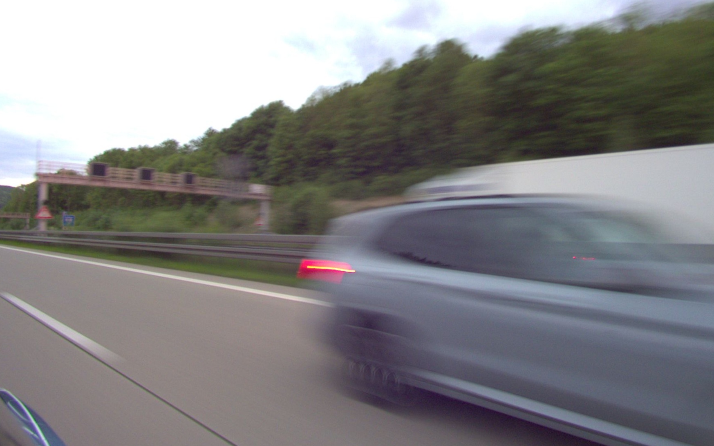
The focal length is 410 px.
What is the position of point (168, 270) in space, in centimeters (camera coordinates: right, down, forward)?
(-637, 158, 1381)

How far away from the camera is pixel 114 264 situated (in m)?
16.9

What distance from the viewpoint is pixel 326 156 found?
6623cm

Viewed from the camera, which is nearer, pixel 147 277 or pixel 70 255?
pixel 147 277

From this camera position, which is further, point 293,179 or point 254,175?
point 254,175

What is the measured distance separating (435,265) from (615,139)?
43271mm

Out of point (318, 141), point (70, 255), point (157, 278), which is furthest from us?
point (318, 141)

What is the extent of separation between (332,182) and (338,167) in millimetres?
5584

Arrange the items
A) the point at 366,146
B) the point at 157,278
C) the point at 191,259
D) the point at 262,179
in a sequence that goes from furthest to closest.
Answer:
the point at 262,179, the point at 366,146, the point at 191,259, the point at 157,278

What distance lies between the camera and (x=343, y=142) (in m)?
60.2

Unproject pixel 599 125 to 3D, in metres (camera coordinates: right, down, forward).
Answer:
(23.26, -9.15, 39.01)

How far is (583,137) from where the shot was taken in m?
43.6

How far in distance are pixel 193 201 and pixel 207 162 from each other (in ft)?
25.1

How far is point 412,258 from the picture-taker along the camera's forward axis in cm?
452

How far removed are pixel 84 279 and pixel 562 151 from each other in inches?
1720

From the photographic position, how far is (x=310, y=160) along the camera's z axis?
2738 inches

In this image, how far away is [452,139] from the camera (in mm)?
56258

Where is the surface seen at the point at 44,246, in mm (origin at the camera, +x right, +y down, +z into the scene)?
(-23574, 1669, 30777)

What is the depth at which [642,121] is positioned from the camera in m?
36.5

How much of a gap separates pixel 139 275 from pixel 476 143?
134 ft

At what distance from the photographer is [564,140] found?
137ft

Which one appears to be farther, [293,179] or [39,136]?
[293,179]

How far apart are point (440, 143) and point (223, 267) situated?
50.2 metres
